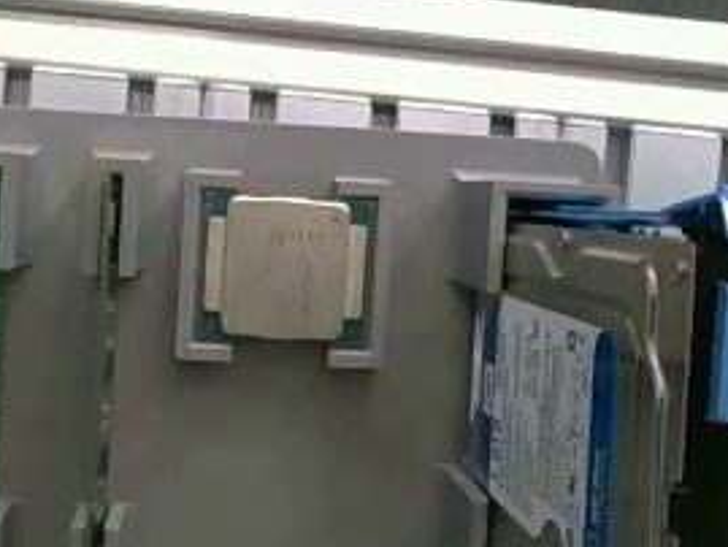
Query: Give the depth of pixel (399, 274) relative to the camera. (in centimeters) A rough figure will do.
Result: 35
Query: I'd like the distance from the camera to pixel (315, 226). (in centimeters) A rough figure will do.
Result: 33
Query: Compute the norm of the vector from pixel (353, 472) to pixel (315, 226). (in centimeters) A rough figure will do.
Result: 8
Query: Quick one: depth of pixel (158, 323) (centimeters)? A rough figure will do.
Result: 34
Query: Compute the depth of pixel (353, 472) in camera coordinates. (in centimeters) A rough figure will do.
Result: 35
Query: Depth estimate for pixel (377, 112), please. (in centimeters) A rough figure will do.
Result: 35
Query: At what distance from the camera does pixel (239, 128) appear (centimeters)? A rough figure will do.
Result: 34
Query: Say whether pixel (364, 529) is located less than 70 cm from the camera that shot this. Return a boolean.
Result: true
